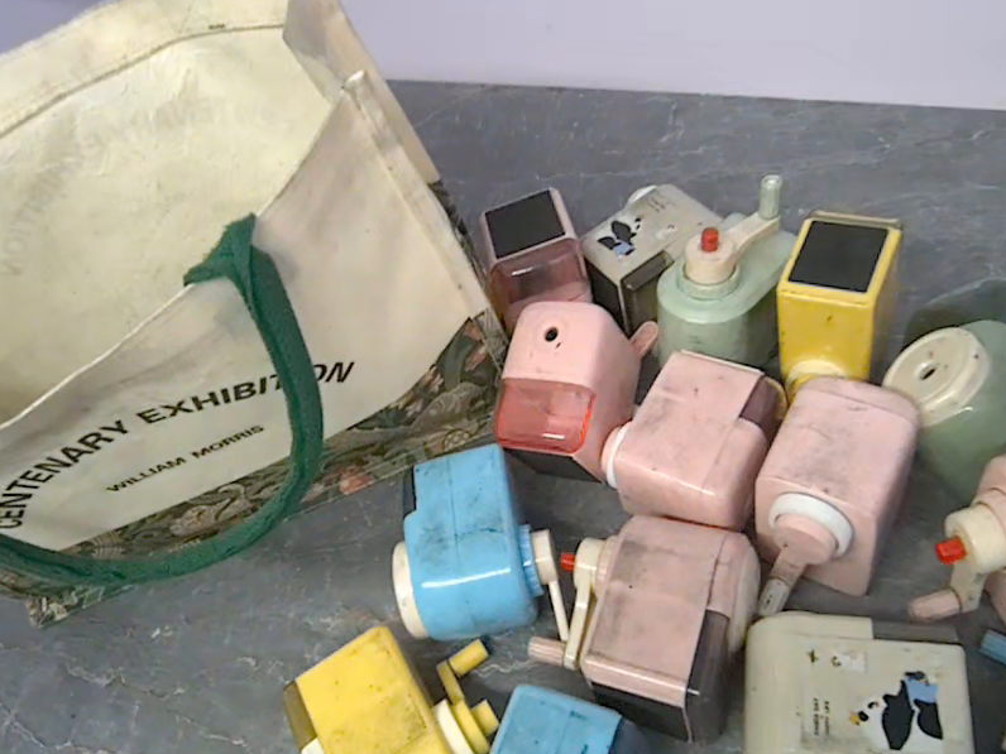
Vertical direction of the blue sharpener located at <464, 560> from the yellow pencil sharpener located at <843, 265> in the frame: down
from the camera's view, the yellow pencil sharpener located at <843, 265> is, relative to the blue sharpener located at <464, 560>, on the right.
